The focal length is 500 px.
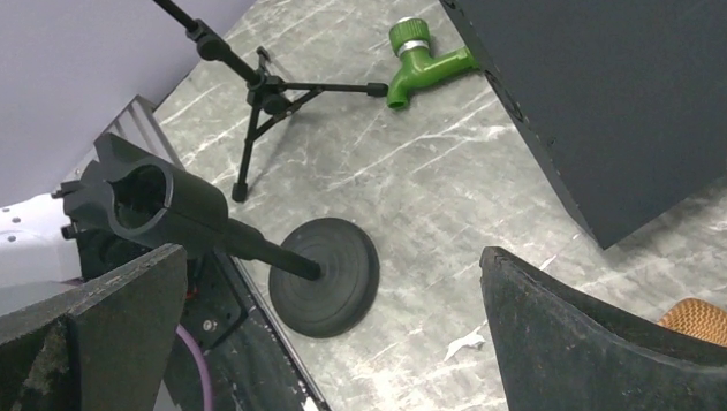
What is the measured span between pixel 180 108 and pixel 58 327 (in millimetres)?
613

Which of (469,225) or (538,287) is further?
(469,225)

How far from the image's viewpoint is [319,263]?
0.451m

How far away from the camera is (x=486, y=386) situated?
0.371 m

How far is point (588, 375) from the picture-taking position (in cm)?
8.3

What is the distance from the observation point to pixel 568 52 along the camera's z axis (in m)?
0.256

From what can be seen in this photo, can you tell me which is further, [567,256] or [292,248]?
[292,248]

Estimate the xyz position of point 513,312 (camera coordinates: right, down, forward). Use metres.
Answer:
(0.035, 0.025, 0.119)

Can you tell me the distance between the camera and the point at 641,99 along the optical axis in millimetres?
280

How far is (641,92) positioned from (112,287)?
28.1 centimetres

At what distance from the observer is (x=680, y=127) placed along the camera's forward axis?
295 millimetres

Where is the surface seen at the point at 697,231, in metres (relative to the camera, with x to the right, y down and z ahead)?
(0.228, 0.018, 0.345)

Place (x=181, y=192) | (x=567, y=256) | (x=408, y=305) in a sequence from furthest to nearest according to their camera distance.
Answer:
(x=408, y=305), (x=567, y=256), (x=181, y=192)

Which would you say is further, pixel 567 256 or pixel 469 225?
pixel 469 225

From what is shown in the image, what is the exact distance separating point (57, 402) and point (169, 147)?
59.1cm

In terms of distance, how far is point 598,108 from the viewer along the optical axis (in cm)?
27.8

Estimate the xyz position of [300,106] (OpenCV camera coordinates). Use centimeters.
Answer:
(-6.8, -10.5, 52.8)

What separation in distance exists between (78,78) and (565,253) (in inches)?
24.17

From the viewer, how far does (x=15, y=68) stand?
58.3 centimetres

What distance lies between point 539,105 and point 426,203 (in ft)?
0.608

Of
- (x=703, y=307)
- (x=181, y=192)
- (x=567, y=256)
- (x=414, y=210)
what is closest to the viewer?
(x=181, y=192)

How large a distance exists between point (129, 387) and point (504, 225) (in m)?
0.339

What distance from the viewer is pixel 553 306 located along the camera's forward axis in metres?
0.097
